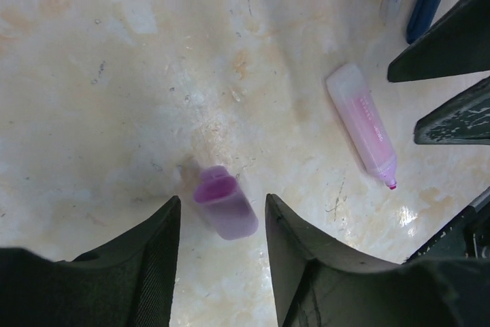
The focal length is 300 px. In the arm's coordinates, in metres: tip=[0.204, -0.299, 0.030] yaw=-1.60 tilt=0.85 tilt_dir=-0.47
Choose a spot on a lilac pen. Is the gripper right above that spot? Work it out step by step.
Lilac pen: pixel (219, 197)
Going straight down, the gripper lands at: (225, 201)
Error right in the picture ≈ -0.004 m
Error up in the picture ≈ 0.003 m
Picture right, in the arm's axes = (cos(yaw), sin(yaw)) = (cos(-1.60), sin(-1.60)) = (-0.029, -1.000)
Picture up, in the arm's axes = (-sin(yaw), cos(yaw)) = (1.000, -0.029)
Move = error right × picture right + error up × picture up = -0.004 × (-0.029, -1.000) + 0.003 × (1.000, -0.029) = (0.003, 0.004) m
New position = tip + move = (0.204, -0.299) + (0.003, 0.004) = (0.207, -0.295) m
Distance to move = √(0.003² + 0.004²) = 0.005 m
Lined up (within 0.02 m)? 0.005 < 0.02, so yes
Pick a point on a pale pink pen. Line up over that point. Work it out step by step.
Pale pink pen: pixel (347, 86)
Going straight down, the gripper lands at: (225, 201)
Error right in the picture ≈ 0.097 m
Error up in the picture ≈ 0.065 m
Picture right, in the arm's axes = (cos(yaw), sin(yaw)) = (cos(-1.60), sin(-1.60)) = (-0.029, -1.000)
Picture up, in the arm's axes = (-sin(yaw), cos(yaw)) = (1.000, -0.029)
Move = error right × picture right + error up × picture up = 0.097 × (-0.029, -1.000) + 0.065 × (1.000, -0.029) = (0.062, -0.099) m
New position = tip + move = (0.204, -0.299) + (0.062, -0.099) = (0.266, -0.398) m
Distance to move = √(0.062² + (-0.099)²) = 0.117 m
Lined up already (within 0.02 m)? 0.117 ≥ 0.02, so no
